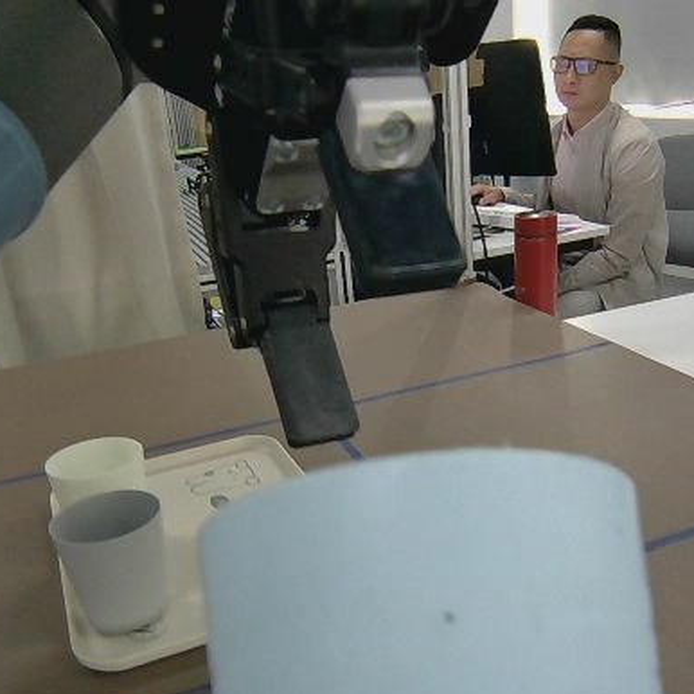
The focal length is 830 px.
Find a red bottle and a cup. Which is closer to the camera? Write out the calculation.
Red bottle: at (534, 229), depth ≈ 123.5 cm
Cup: at (115, 561), depth ≈ 55.5 cm
Compare the depths: 55.5 < 123.5
Closer: cup
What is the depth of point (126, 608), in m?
0.58
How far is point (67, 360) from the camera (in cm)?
119.6
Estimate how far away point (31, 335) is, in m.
1.73
